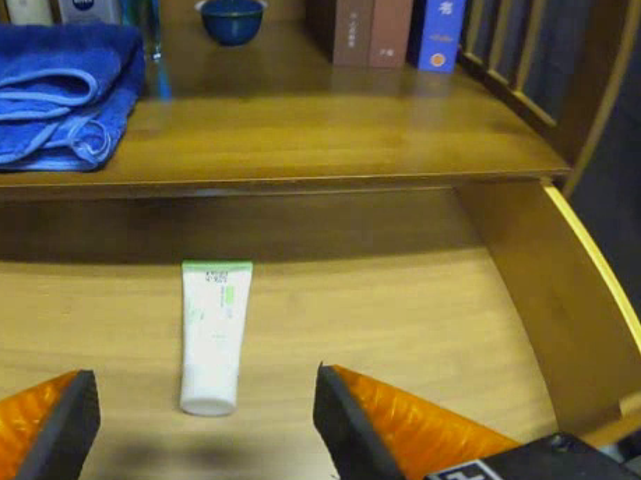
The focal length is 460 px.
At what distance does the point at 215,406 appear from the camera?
27.5 cm

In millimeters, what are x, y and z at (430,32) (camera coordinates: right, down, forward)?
(119, -221, 392)

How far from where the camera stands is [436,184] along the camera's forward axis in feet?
0.987

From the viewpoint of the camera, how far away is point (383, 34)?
39.3 cm

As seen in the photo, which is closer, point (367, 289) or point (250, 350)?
point (250, 350)

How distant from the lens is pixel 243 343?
31.9 cm

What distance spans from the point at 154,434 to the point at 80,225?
0.229m

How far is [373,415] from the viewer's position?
0.121 meters

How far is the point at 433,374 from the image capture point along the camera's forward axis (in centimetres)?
31.8

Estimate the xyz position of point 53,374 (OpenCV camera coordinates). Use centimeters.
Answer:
(-18.1, 11.7, 27.2)

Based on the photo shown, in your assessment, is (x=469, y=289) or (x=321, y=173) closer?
(x=321, y=173)

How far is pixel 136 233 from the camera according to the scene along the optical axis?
1.236ft

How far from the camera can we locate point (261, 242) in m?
0.387

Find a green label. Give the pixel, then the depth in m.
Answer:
[212,335], 0.310 m

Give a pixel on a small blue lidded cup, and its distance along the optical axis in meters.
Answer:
(232,14), 0.386 meters

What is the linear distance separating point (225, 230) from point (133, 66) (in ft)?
0.595

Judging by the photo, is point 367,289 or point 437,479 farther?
point 367,289

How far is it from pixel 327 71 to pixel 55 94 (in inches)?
9.78

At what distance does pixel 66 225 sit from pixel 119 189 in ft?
0.519

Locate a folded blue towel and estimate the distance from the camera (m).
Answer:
(13, 98), 0.234 m
